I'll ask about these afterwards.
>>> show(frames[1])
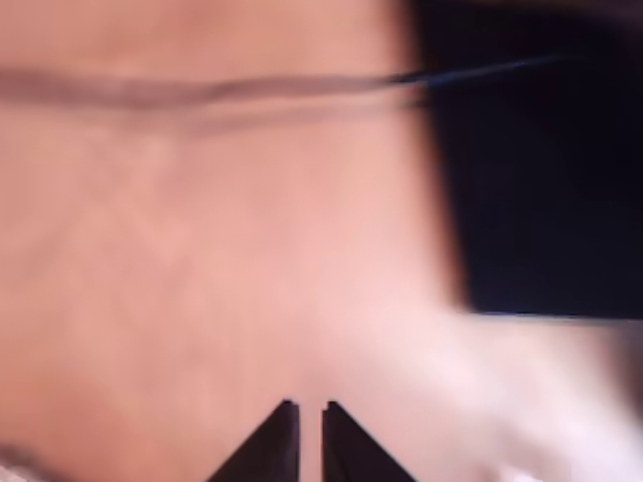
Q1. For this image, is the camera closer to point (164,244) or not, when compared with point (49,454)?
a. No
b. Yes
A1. a

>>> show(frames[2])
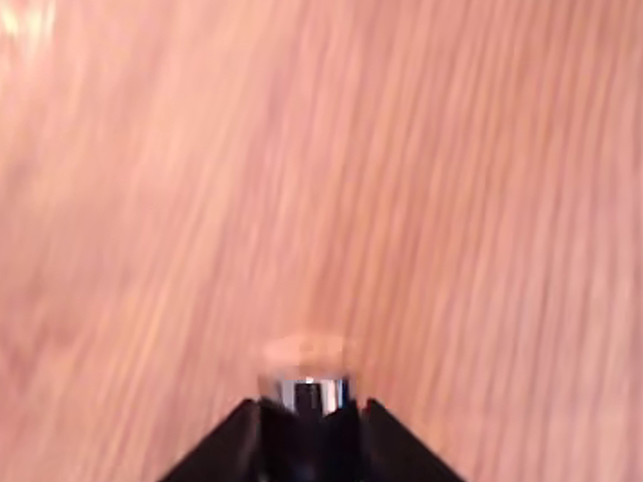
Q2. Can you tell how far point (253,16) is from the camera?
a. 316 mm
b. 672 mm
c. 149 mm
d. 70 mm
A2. c

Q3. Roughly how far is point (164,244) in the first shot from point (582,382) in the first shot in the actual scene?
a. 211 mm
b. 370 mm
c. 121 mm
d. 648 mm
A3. a

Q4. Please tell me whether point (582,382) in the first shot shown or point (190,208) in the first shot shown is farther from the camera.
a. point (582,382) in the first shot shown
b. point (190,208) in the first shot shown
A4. a

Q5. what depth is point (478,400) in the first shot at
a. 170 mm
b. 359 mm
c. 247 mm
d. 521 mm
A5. b

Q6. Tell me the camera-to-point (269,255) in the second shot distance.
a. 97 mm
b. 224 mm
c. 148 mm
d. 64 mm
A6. c

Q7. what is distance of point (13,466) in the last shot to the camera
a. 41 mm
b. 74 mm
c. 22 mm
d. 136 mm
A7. d

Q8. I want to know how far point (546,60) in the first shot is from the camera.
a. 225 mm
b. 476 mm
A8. b

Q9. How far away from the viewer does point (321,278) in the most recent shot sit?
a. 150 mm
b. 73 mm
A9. a

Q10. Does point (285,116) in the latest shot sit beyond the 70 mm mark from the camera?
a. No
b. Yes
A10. b

